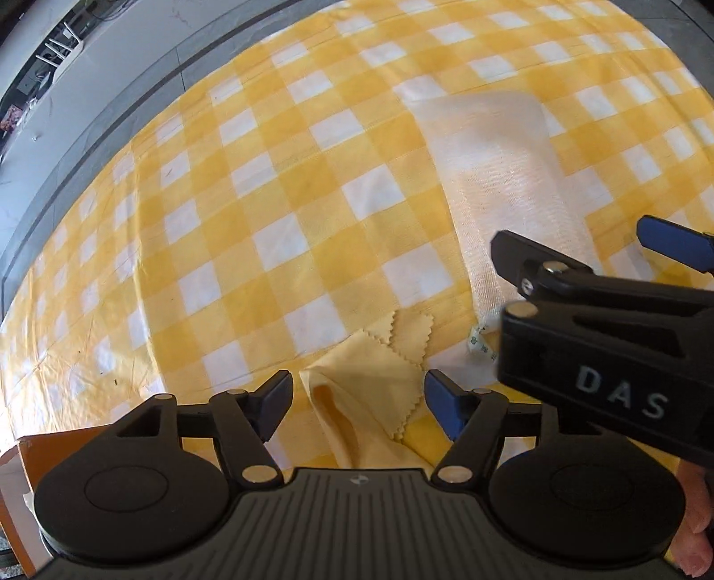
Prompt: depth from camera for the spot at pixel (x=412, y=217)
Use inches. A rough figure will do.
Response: 6 inches

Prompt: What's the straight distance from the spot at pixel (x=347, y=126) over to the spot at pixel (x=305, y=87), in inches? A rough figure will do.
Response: 2 inches

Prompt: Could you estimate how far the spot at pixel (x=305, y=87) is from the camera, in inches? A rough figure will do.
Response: 7 inches

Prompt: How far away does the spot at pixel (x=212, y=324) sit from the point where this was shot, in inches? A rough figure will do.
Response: 6 inches

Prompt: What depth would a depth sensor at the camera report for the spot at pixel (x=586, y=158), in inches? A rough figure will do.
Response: 5 inches

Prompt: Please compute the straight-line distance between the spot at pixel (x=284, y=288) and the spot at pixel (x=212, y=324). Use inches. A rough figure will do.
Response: 2 inches

